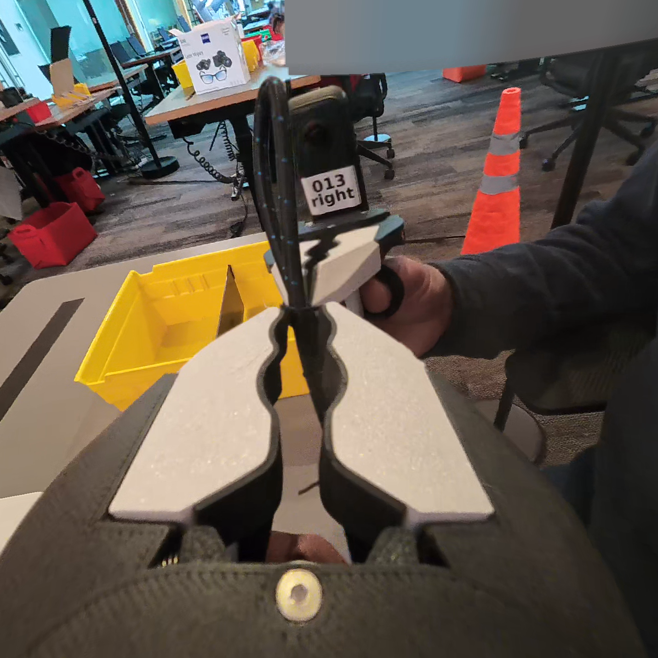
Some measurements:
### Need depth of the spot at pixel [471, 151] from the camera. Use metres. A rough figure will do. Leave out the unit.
2.7

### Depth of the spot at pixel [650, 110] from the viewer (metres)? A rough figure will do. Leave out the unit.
2.6

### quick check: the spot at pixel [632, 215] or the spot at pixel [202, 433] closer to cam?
spot at pixel [202, 433]

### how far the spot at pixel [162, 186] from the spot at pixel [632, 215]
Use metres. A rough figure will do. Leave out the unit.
3.7

